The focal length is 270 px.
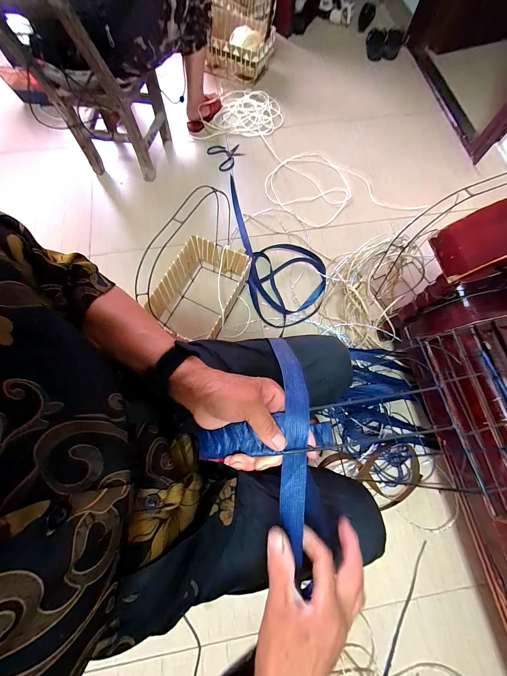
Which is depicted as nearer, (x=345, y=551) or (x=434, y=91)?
(x=345, y=551)

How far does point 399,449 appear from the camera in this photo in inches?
31.53

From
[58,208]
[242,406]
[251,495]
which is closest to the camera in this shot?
[242,406]

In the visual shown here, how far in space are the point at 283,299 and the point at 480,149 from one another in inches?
45.36

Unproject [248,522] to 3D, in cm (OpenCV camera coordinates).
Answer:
(-0.8, 26.4, 38.6)

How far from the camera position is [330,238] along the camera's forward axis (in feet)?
3.779

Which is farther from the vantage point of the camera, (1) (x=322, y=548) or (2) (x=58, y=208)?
(2) (x=58, y=208)

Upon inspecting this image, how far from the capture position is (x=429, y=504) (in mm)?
777

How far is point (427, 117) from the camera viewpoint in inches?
50.78

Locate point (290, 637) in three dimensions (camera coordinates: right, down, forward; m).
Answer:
(0.029, 0.239, 0.214)

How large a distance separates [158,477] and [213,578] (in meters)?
0.202

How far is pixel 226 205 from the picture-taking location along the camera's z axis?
0.725 metres

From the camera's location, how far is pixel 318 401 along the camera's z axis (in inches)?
33.75

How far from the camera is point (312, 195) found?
44.53 inches

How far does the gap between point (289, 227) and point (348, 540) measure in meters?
1.048

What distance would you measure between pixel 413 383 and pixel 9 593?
91.7 cm

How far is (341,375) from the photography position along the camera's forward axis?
437 millimetres

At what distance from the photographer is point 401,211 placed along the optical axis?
44.47 inches

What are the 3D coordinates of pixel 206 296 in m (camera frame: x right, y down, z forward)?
(-0.174, -0.155, 0.999)

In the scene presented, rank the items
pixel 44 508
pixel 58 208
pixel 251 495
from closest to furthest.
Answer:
pixel 44 508 → pixel 251 495 → pixel 58 208

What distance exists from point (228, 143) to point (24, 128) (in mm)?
1008

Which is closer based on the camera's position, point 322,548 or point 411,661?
point 322,548

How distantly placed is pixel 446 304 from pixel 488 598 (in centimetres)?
76.2
